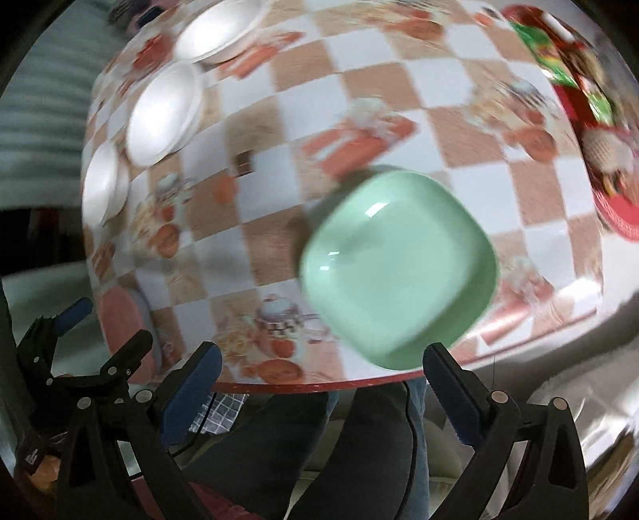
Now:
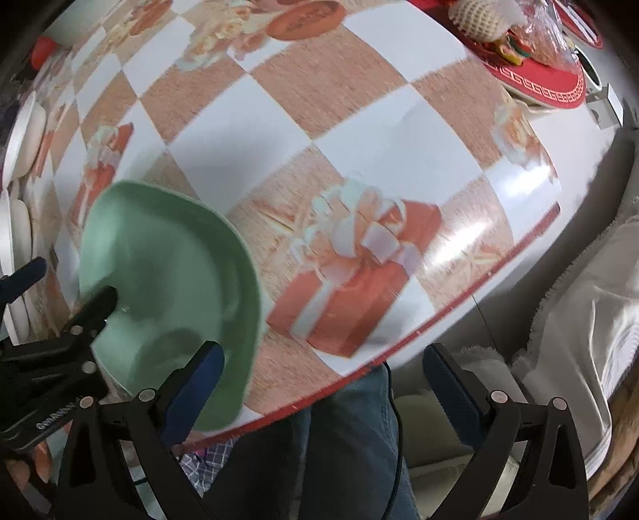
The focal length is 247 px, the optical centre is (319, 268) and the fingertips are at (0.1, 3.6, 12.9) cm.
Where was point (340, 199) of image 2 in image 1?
[522, 264]
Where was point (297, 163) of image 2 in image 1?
[512, 234]
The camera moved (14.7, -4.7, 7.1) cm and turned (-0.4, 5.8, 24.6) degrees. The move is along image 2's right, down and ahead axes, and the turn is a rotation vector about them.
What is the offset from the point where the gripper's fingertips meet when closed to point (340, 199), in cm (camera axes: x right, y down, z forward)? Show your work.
Match in image 1: (522, 264)
Lens distortion: too large to triangulate
Depth by eye ≈ 12.5 cm
Right of the camera = (x - centre x) · depth / focal length = (340 - 319) · 12.5 / 247 = 1.1 cm
Down from the camera = (y - centre y) · depth / focal length = (199 - 268) · 12.5 / 247 = -3.5 cm
Offset = (right, down, depth) - fingertips = (1.1, -3.5, 12.5) - (0.1, 3.6, 12.9) = (1.0, -7.1, -0.4) cm
Between the fingers? no
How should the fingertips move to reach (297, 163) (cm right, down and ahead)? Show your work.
Match in image 1: (512, 234)
Lens distortion: too large to triangulate
Depth by eye ≈ 12.2 cm
Right of the camera ≈ -1.2 cm
Down from the camera ≈ -5.6 cm
Offset = (right, down, depth) - fingertips = (-1.2, -5.6, 12.2) - (0.1, 3.6, 12.9) = (-1.3, -9.2, -0.7) cm
Between the fingers? no
